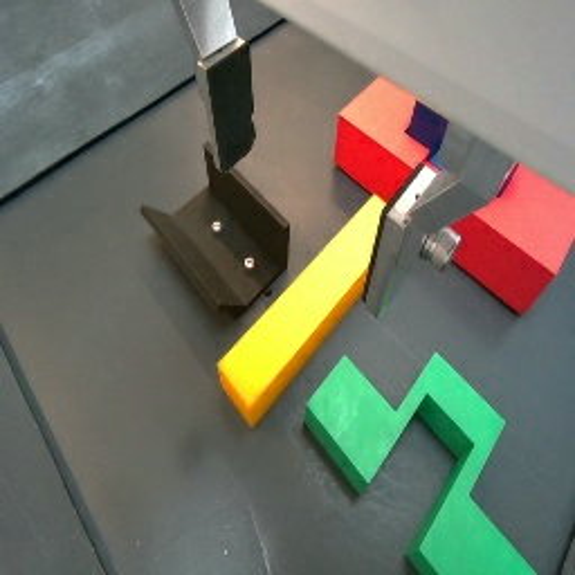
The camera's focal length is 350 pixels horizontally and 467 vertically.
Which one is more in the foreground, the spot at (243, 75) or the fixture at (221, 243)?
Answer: spot at (243, 75)
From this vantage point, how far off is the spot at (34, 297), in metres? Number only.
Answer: 0.337
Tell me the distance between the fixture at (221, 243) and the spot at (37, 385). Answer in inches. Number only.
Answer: 7.4
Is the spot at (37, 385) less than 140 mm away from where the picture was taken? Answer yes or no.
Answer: No
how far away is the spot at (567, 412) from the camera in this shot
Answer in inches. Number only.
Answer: 11.5
